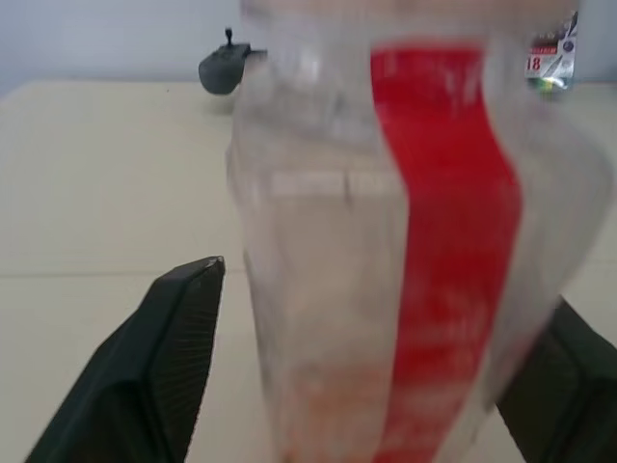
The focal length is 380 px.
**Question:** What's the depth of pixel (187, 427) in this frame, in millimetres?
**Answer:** 70 mm

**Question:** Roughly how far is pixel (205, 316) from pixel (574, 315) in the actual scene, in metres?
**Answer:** 0.074 m

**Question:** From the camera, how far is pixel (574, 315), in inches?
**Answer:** 2.9 in

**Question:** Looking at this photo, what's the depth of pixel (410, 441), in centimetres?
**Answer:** 7.8 cm

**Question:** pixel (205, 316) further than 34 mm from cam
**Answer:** Yes

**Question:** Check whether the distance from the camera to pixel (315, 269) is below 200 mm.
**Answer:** Yes

